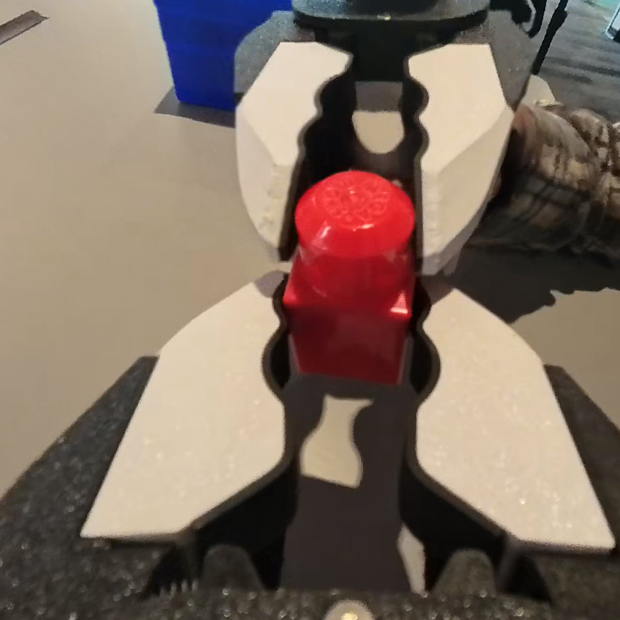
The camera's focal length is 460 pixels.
1. Would pixel (x=333, y=427) be more than 40 centimetres from the camera in this shot? Answer yes or no.
no
2. Give me the direct distance from pixel (x=333, y=427) to pixel (x=8, y=140). Answer in cm.
32.8
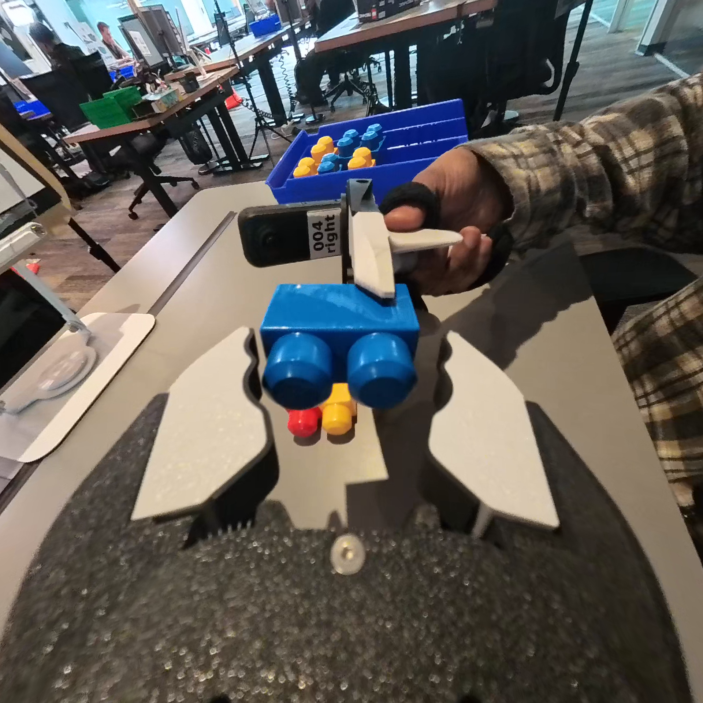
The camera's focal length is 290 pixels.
3. Would pixel (x=187, y=476) be more than 20 centimetres from the camera in this shot? Answer yes or no.
no
4. Give me the direct distance from pixel (x=549, y=397) to pixel (x=590, y=431). Answer in cm.
3.7
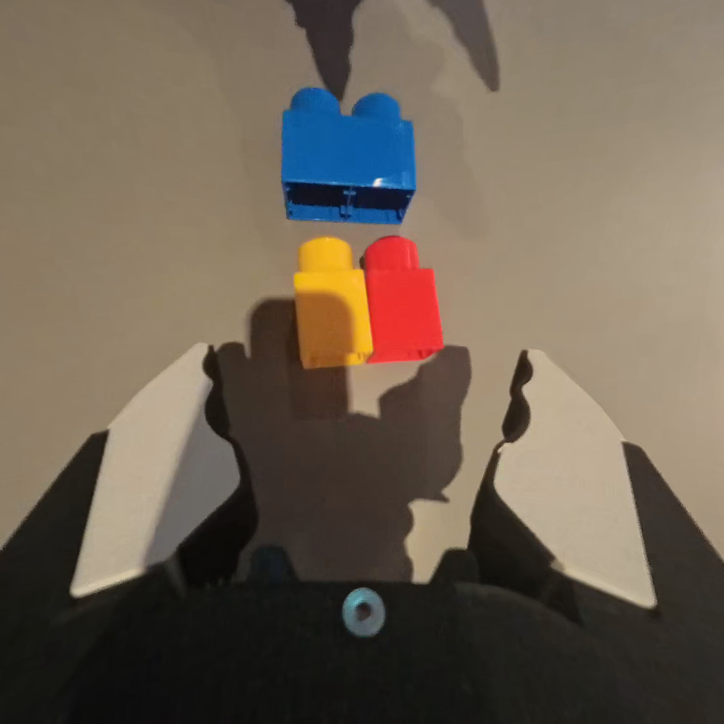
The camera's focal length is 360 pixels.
5. Would pixel (x=265, y=54) be more than 48 centimetres from the camera in this shot? Answer yes or no.
no
6. Give me the direct distance from pixel (x=562, y=502) to pixel (x=168, y=60). Answer in cm.
27.7
